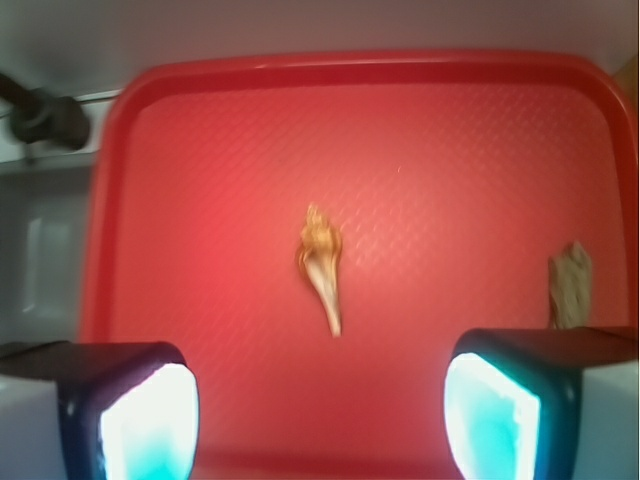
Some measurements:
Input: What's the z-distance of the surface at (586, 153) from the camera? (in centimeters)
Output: approx. 23 centimeters
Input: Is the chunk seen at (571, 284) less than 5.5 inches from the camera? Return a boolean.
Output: false
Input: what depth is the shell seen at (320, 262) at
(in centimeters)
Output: approx. 23 centimeters
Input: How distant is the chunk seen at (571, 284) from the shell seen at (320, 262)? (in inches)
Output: approx. 7 inches
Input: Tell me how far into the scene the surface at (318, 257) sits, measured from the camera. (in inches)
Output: approx. 9 inches
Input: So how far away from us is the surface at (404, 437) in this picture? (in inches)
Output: approx. 9 inches
